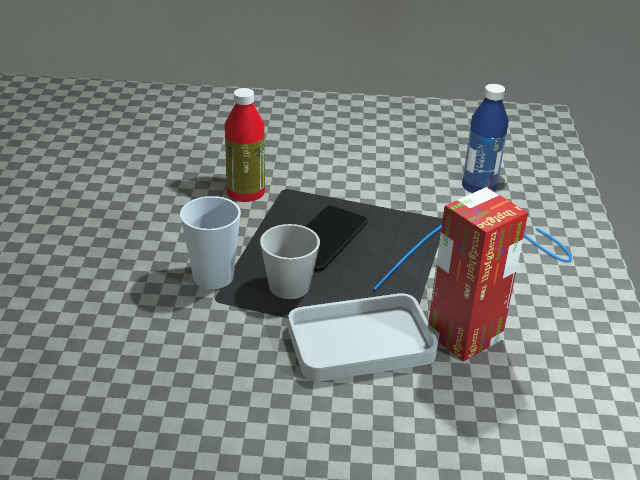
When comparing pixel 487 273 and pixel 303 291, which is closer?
pixel 487 273

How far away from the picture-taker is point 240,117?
1.33 metres

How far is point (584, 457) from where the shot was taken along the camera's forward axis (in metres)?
1.01

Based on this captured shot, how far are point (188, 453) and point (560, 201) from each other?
2.496 feet

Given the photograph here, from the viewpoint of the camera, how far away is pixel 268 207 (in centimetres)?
139.7

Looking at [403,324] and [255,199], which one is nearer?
[403,324]

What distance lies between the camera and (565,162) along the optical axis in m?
1.54

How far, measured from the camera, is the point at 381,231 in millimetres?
1354

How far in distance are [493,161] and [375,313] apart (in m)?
0.37

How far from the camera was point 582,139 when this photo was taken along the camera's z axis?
10.342 ft

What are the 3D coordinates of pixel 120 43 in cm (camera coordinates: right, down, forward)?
(-83.0, -81.8, 368.8)

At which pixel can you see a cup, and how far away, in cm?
(289, 271), 117.8 cm

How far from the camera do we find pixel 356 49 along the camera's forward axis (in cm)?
371.7

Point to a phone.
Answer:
(334, 232)

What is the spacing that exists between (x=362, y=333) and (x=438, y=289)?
11.9cm

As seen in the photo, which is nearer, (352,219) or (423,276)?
(423,276)

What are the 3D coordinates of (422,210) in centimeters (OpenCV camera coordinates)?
(16.2, -4.7, 140.5)

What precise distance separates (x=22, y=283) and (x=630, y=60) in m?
3.13

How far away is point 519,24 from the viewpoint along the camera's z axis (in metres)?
4.00
